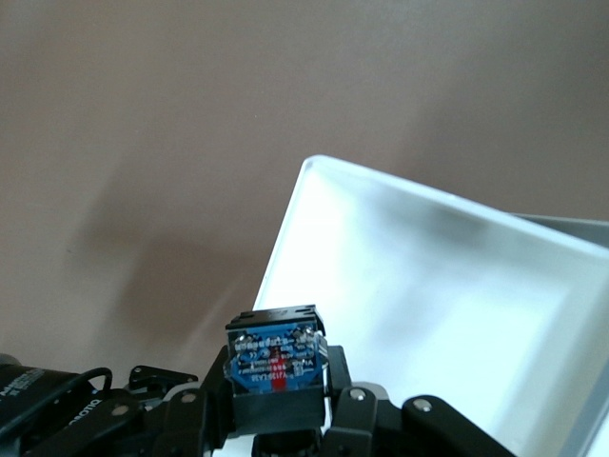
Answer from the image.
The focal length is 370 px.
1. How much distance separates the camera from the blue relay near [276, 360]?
12.9 cm
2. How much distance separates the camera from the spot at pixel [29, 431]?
21.2 cm
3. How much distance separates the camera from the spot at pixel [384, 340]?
24.5 cm
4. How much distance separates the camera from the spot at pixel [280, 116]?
44.0 cm
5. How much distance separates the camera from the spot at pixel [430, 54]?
41.5 cm
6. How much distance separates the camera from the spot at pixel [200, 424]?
9.9 cm
